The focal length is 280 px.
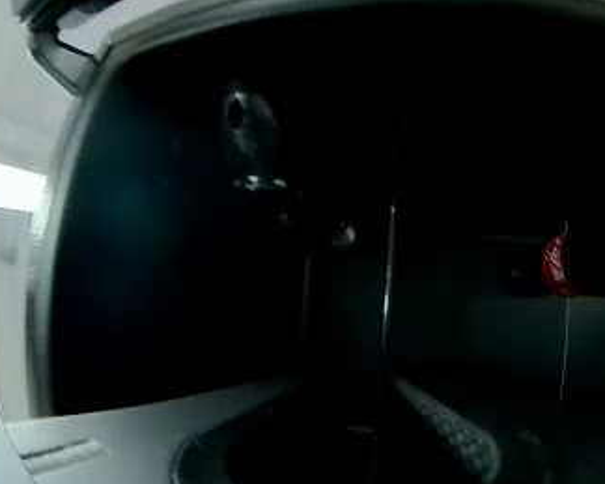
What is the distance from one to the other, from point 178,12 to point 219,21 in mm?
29

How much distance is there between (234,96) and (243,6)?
4.2 centimetres

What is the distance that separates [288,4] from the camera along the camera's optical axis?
3.59 inches

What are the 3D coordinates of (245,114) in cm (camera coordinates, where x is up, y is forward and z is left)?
(6.2, 13.4, 3.0)

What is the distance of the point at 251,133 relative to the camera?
13.9 cm

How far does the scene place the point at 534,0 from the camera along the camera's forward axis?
0.06 meters

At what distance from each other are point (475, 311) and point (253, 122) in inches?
12.04

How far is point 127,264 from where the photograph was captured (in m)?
0.16

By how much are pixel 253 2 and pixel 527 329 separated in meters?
0.38

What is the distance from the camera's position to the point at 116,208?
0.15 metres

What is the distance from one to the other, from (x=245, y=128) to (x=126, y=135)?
0.07m

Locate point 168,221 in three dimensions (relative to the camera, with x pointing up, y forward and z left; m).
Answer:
(0.013, 0.187, 0.090)

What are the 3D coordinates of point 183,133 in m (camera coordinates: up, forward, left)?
(0.073, 0.188, 0.084)

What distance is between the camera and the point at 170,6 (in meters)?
0.11

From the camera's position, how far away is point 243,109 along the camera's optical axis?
0.13m

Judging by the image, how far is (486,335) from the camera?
27.5 centimetres

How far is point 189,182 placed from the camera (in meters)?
0.20
